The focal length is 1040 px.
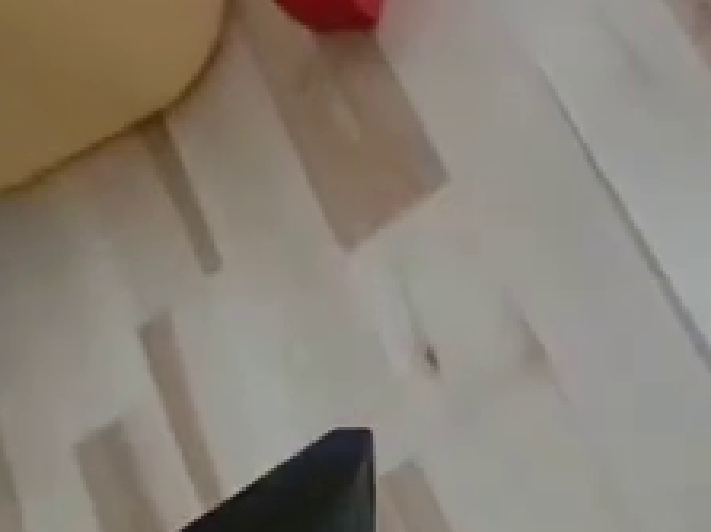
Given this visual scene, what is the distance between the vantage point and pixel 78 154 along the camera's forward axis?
0.440 meters

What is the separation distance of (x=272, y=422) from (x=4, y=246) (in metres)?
0.160

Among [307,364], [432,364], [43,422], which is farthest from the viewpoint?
[43,422]

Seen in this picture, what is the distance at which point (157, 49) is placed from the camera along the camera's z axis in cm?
38.3

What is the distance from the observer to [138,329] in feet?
1.309

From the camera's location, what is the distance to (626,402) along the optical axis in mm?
293

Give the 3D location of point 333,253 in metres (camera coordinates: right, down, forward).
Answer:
(-0.006, -0.004, 0.361)

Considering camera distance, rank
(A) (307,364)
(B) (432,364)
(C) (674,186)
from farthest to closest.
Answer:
(A) (307,364) > (B) (432,364) > (C) (674,186)

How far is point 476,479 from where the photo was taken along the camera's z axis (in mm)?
312

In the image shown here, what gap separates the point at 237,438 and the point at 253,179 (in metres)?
0.094

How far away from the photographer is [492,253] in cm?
32.8

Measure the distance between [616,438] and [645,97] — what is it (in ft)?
0.346

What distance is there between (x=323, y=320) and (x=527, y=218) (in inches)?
3.13

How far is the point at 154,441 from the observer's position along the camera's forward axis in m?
0.382

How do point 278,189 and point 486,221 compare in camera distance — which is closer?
point 486,221

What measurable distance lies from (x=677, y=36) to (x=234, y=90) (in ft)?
0.561

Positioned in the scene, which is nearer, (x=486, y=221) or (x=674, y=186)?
(x=674, y=186)

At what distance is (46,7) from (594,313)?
19.6 centimetres

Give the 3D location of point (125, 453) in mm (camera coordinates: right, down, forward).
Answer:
(-82, 69, 388)

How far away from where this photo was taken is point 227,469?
0.362 meters

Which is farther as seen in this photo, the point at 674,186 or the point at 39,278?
the point at 39,278

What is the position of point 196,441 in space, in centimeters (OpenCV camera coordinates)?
(-5.5, 6.2, 37.3)

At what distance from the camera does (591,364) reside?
301 mm
